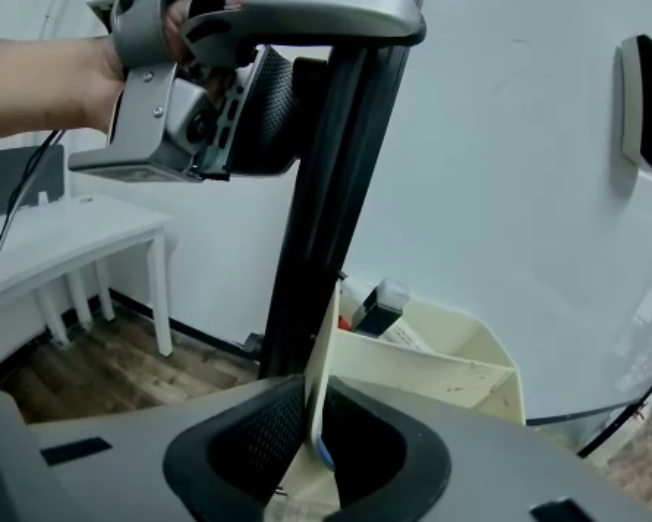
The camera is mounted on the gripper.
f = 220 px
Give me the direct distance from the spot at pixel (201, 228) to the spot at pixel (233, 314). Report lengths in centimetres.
45.7
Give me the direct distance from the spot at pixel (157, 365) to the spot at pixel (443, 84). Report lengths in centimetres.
179.0
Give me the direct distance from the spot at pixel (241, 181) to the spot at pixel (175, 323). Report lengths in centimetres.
94.4
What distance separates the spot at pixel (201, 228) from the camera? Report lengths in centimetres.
91.5
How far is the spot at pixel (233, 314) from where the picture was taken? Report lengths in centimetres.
106.4
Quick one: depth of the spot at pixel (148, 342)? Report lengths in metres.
1.033
